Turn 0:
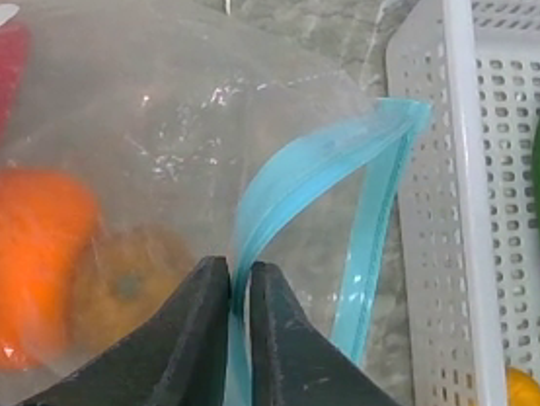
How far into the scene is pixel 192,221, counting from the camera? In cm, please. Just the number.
36.0

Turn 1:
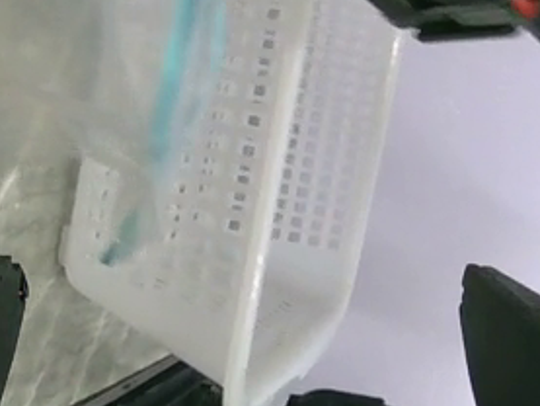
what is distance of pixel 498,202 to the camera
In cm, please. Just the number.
77.4

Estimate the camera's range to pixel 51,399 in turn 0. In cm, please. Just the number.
8.0

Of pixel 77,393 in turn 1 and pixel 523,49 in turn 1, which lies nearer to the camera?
pixel 77,393 in turn 1

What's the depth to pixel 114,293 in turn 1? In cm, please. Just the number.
32.9

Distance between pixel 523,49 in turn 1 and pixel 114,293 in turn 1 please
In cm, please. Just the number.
57.2

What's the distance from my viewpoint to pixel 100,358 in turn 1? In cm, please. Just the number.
41.7

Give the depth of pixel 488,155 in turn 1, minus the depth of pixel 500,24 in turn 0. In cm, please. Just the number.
34.5

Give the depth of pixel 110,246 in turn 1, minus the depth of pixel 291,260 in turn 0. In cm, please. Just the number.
-5.2

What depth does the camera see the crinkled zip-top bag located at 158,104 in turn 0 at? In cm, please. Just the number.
36.0

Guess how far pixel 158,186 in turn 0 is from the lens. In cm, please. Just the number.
35.6

